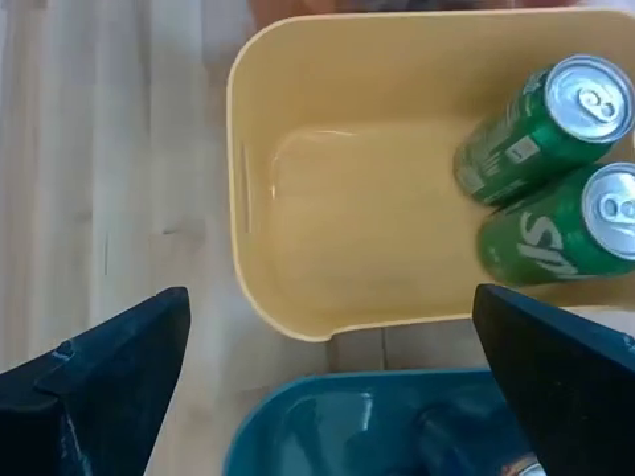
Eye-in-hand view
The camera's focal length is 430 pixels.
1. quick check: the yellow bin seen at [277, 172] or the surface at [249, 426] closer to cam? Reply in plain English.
When the yellow bin seen at [277, 172] and the surface at [249, 426] are compared by distance to the camera, the closer is the surface at [249, 426].
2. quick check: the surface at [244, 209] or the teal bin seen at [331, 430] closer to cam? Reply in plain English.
When the surface at [244, 209] and the teal bin seen at [331, 430] are compared by distance to the camera, the closer is the surface at [244, 209].
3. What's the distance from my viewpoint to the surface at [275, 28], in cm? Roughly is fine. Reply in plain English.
Along the camera's viewing axis, the surface at [275, 28] is 24 centimetres out.
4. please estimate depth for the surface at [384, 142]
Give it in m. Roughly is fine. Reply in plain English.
The camera sees the surface at [384, 142] at a depth of 0.36 metres.
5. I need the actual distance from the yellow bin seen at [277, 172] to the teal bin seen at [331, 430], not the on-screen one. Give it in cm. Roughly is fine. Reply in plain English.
Measured in 3D, the distance from the yellow bin seen at [277, 172] to the teal bin seen at [331, 430] is 20 centimetres.
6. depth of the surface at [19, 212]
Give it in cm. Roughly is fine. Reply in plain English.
The surface at [19, 212] lies at roughly 33 centimetres from the camera.
